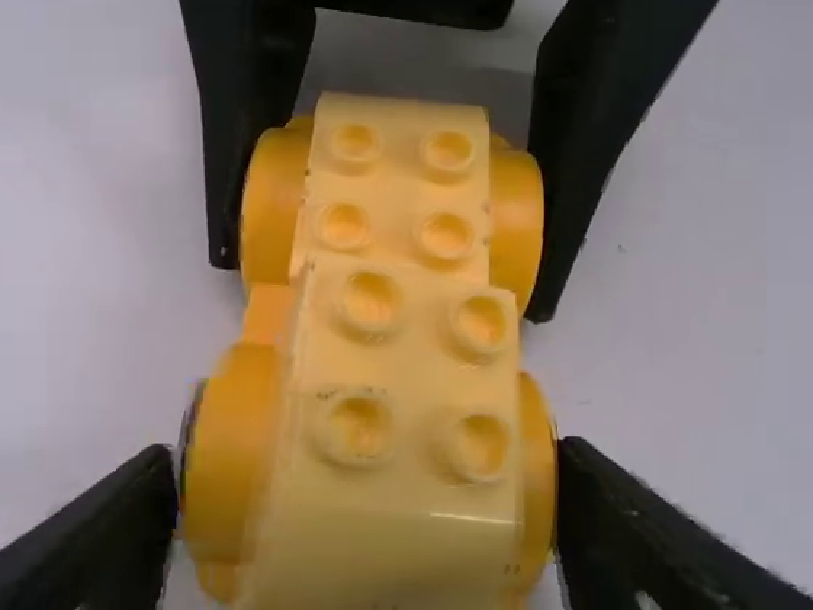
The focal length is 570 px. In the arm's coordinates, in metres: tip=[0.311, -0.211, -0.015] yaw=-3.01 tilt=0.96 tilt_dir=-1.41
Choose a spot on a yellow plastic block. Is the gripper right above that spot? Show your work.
Yellow plastic block: at (392, 509)
Spot straight below the gripper: (363, 472)
Offset right in the picture ≈ 0.005 m
Offset up in the picture ≈ -0.008 m
Picture right, in the arm's axes = (cos(yaw), sin(yaw)) = (cos(-3.01), sin(-3.01)) = (-0.991, -0.131)
Picture up, in the arm's axes = (-sin(yaw), cos(yaw)) = (0.131, -0.991)
Move = offset right × picture right + offset up × picture up = 0.005 × (-0.991, -0.131) + (-0.008) × (0.131, -0.991) = (-0.006, 0.007) m
Goal = tip + move = (0.311, -0.211) + (-0.006, 0.007) = (0.305, -0.204) m
Distance to move = √((-0.006)² + 0.007²) = 0.009 m
Lined up (within 0.02 m)? 0.009 < 0.02, so yes
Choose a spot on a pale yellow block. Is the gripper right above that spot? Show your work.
Pale yellow block: at (398, 167)
Spot straight below the gripper: (363, 472)
Offset right in the picture ≈ 0.007 m
Offset up in the picture ≈ 0.047 m
Picture right, in the arm's axes = (cos(yaw), sin(yaw)) = (cos(-3.01), sin(-3.01)) = (-0.991, -0.131)
Picture up, in the arm's axes = (-sin(yaw), cos(yaw)) = (0.131, -0.991)
Move = offset right × picture right + offset up × picture up = 0.007 × (-0.991, -0.131) + 0.047 × (0.131, -0.991) = (-0.001, -0.047) m
Goal = tip + move = (0.311, -0.211) + (-0.001, -0.047) = (0.310, -0.258) m
Distance to move = √((-0.001)² + (-0.047)²) = 0.047 m
Lined up (within 0.02 m)? 0.047 ≥ 0.02, so no
